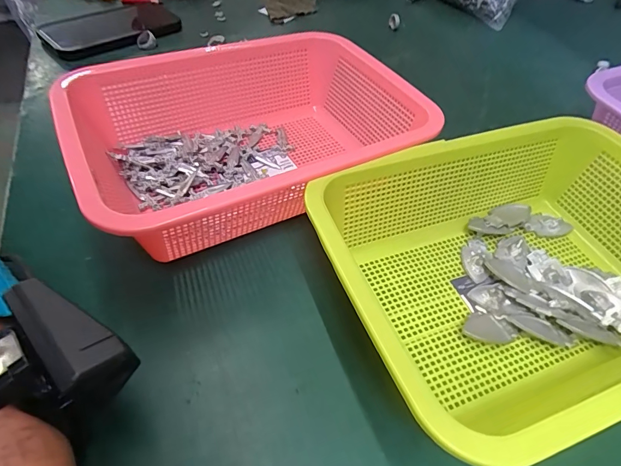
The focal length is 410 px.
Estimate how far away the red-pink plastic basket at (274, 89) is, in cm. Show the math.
Edge pixels: (82, 215), (431, 99)
True size ≈ 31.1 cm
Size in the image = √((431 − 82)² + (215 − 99)²) = 368 px
Depth = focal length × true size / size in the image = 410 × 31.1 / 368 = 34.6 cm
